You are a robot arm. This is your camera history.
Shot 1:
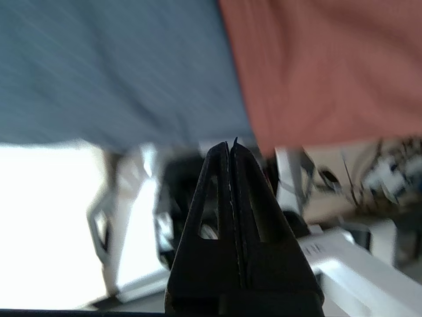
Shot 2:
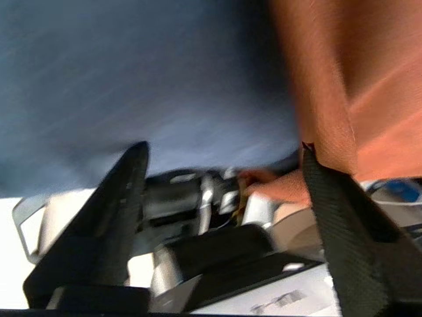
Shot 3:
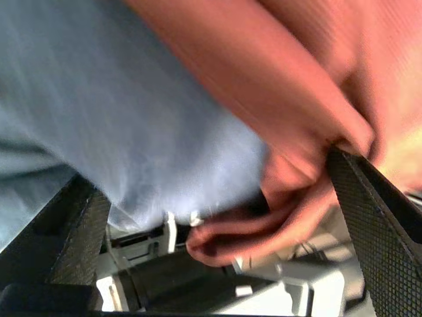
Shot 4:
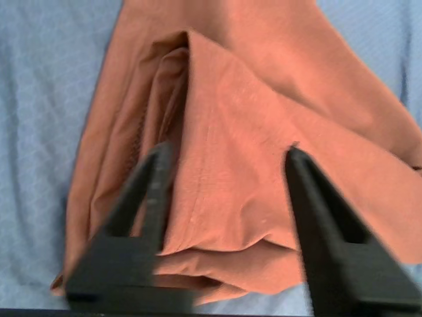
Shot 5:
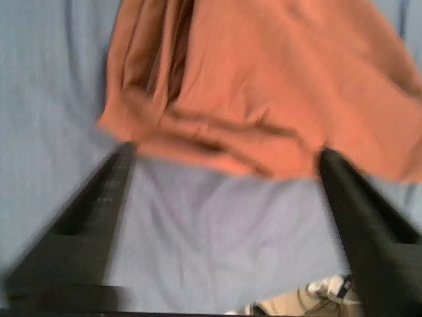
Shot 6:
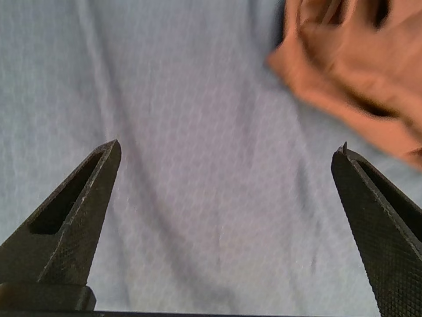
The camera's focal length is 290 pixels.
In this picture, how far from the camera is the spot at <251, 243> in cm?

~23.6 cm

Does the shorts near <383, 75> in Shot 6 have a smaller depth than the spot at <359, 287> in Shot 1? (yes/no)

Yes

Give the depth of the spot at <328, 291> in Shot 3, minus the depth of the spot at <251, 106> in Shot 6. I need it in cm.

14.1 cm

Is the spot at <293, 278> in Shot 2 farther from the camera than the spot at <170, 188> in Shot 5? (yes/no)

Yes

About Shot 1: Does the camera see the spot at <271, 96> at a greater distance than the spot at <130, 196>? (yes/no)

No

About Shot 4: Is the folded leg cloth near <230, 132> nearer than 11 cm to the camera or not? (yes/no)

No

